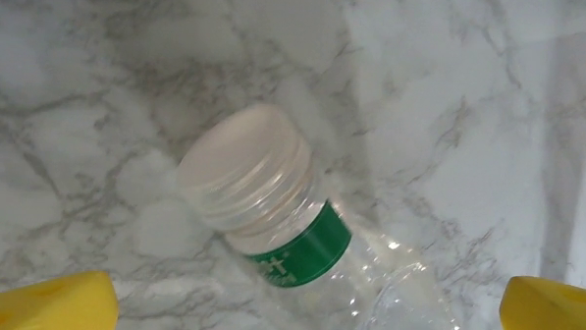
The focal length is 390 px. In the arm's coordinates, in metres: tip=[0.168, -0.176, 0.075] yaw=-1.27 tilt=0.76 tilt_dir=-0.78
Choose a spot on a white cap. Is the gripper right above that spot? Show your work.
White cap: pixel (241, 169)
Where the gripper would land: (234, 249)
Gap right in the picture: about 0.001 m
Gap up in the picture: about 0.026 m
Picture right, in the arm's axes = (cos(yaw), sin(yaw)) = (cos(-1.27), sin(-1.27)) = (0.296, -0.955)
Picture up, in the arm's axes = (-sin(yaw), cos(yaw)) = (0.955, 0.296)
Move = gap right * picture right + gap up * picture up = 0.001 * (0.296, -0.955) + 0.026 * (0.955, 0.296) = (0.025, 0.007) m
Goal = tip + move = (0.168, -0.176) + (0.025, 0.007) = (0.193, -0.169) m
Length of the move = sqrt(0.025^2 + 0.007^2) = 0.026 m
Lined up (within 0.02 m)? 0.026 >= 0.02, so no
